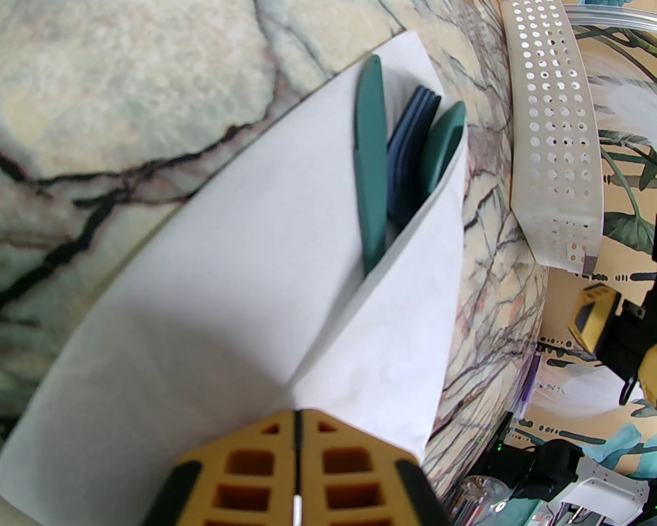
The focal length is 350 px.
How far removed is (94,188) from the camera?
0.055m

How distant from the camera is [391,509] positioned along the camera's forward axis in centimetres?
4.5

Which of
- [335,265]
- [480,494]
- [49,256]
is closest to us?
[49,256]

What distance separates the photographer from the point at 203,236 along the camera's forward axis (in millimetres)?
70

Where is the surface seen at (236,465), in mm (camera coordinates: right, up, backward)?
(-15, -50, -68)

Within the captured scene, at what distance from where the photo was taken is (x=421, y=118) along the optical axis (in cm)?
11.4

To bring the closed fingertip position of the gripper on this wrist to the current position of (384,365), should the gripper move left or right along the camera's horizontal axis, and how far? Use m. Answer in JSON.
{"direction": "right", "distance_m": 0.034}

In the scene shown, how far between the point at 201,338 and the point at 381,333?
0.195 ft

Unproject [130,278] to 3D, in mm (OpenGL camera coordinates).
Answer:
(-33, -5, -60)

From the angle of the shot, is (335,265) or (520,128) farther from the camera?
(520,128)

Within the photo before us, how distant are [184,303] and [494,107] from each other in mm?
238

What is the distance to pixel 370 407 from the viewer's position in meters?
0.110

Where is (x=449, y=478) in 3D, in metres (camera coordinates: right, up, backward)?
(0.144, -0.215, -0.245)

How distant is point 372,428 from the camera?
0.115 meters

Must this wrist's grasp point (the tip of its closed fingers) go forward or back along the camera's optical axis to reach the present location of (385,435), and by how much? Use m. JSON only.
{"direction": "forward", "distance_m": 0.030}

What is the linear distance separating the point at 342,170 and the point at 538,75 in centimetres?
27.2

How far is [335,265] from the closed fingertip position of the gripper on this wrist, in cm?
4.5

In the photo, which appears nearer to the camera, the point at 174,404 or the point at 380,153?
the point at 174,404

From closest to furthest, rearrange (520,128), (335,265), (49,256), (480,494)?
(49,256) → (335,265) → (520,128) → (480,494)

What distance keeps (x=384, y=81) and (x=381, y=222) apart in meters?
0.050

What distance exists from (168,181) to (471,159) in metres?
0.162

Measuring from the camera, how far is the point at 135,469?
61 millimetres

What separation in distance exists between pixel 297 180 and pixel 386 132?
38mm

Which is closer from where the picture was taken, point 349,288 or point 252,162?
point 252,162

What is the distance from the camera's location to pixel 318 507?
47 millimetres

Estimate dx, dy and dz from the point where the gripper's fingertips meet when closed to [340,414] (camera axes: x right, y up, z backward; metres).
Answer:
(0.018, -0.006, -0.010)

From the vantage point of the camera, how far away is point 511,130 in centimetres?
23.3
